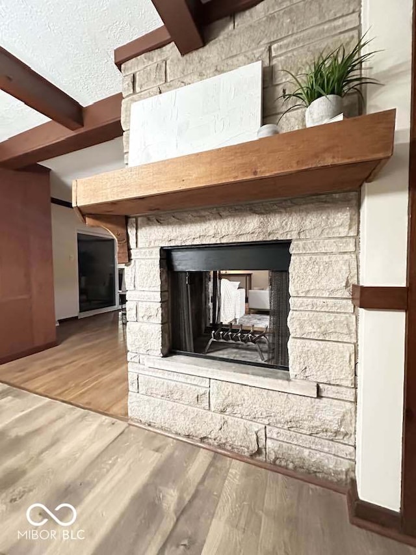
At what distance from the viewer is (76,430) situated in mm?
1547

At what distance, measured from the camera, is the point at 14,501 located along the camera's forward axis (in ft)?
3.56

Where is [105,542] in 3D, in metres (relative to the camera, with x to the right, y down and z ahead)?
(-0.40, 1.04, 0.92)

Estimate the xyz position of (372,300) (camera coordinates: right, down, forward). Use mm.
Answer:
(650, 93, 931)

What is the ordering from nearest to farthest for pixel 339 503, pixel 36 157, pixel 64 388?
pixel 339 503
pixel 64 388
pixel 36 157

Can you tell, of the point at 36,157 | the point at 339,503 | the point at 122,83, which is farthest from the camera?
the point at 36,157

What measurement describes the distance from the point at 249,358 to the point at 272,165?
3.60 ft

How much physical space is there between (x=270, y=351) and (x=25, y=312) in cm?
305

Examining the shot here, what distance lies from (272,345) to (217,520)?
2.66 ft

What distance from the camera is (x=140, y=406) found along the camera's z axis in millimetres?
1545

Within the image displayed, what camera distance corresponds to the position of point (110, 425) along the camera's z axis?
5.19 feet

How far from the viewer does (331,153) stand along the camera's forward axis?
78 centimetres

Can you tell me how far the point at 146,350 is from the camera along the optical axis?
1.51 m

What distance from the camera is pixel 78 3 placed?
1185mm

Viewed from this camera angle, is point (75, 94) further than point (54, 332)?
No

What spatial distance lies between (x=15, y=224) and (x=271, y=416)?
11.1 ft

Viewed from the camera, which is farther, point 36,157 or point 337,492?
point 36,157

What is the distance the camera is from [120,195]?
1078mm

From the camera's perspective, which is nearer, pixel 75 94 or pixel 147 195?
pixel 147 195

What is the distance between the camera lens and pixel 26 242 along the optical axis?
2.93 metres

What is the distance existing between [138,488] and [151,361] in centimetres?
61

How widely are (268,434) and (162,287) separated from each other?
100cm

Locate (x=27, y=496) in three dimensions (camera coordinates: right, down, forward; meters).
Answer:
(-0.85, 1.03, 1.10)
